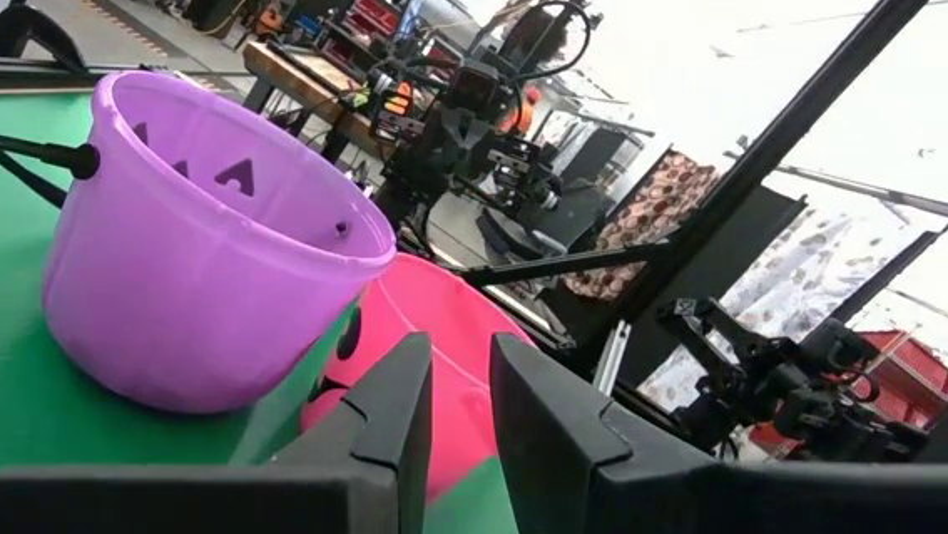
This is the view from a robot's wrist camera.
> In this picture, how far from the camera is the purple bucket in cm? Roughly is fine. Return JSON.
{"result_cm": 23}
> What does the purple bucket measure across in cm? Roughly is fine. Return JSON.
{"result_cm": 14}
